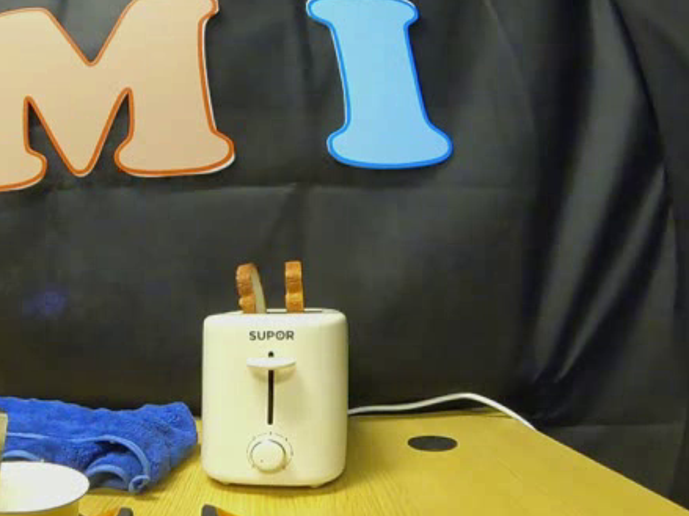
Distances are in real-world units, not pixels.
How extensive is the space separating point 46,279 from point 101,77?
1.101 ft

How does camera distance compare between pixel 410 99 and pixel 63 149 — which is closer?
pixel 63 149

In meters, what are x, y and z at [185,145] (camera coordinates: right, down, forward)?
(-0.199, -0.171, 0.616)

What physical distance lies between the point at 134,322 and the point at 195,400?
0.15 meters

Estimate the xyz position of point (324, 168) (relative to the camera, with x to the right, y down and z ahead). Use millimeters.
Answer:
(-22, -131, 645)

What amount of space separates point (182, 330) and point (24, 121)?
0.41 metres

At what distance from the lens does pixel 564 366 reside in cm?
66.5

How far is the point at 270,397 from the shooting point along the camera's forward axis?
399 mm

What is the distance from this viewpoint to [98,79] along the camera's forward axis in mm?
588

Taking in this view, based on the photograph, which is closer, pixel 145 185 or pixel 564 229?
pixel 145 185

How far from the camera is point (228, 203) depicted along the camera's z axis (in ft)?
2.06

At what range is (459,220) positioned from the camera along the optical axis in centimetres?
65.5

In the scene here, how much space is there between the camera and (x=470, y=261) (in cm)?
65.5

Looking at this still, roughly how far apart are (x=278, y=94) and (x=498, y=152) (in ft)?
1.02

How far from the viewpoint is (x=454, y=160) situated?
0.66 metres

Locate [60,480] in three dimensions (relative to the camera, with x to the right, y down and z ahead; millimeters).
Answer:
(-171, 164, 250)

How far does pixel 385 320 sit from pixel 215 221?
0.26 metres

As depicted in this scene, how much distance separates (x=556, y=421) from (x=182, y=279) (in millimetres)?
594

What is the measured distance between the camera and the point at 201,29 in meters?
0.62

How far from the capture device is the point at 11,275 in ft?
1.90

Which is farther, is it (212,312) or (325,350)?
(212,312)
